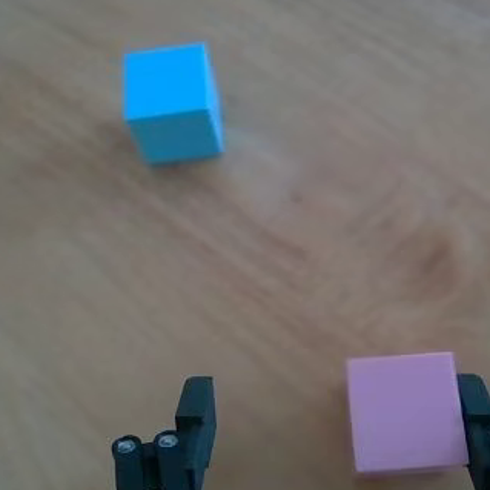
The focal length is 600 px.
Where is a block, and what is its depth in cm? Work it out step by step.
Position in the image: (406, 418)
Edges: (402, 357), (411, 472)
Span in pixels = √((411 − 402)² + (472 − 357)²) = 115 px
Actual span ≈ 3.0 cm
Distance from the camera = focal length × actual span / span in pixels = 600 × 3.0 / 115 = 15.7 cm
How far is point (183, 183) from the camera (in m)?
0.23
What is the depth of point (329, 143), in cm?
23.4
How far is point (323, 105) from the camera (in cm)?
24.1
